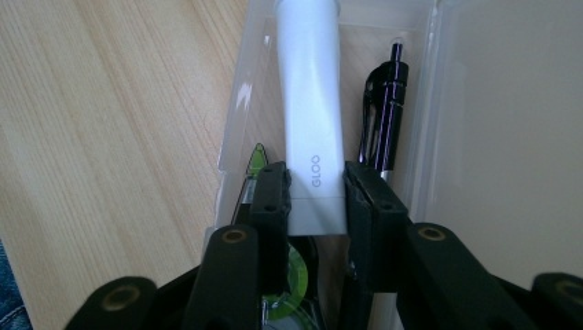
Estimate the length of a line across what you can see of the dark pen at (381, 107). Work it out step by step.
Physical size ≈ 1.5 cm
Opposite edges: (363, 105), (401, 110)
Size in the image = √((401 − 363)² + (110 − 105)²) = 38 px
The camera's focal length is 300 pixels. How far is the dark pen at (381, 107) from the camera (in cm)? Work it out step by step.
Depth = focal length × physical size ÷ size in the image = 300 × 1.5 ÷ 38 = 11.8 cm
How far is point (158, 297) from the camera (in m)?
0.057
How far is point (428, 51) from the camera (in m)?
0.128
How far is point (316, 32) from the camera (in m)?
0.085
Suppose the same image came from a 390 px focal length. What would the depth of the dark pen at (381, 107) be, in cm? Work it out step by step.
Depth = focal length × physical size ÷ size in the image = 390 × 1.5 ÷ 38 = 15.4 cm
